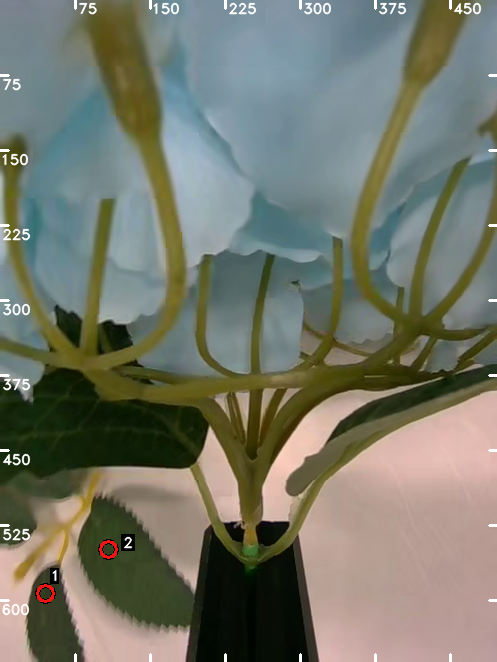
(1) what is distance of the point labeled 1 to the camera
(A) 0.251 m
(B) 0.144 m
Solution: B
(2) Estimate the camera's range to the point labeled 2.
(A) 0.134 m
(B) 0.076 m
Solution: A
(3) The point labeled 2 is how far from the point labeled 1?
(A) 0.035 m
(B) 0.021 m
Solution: A
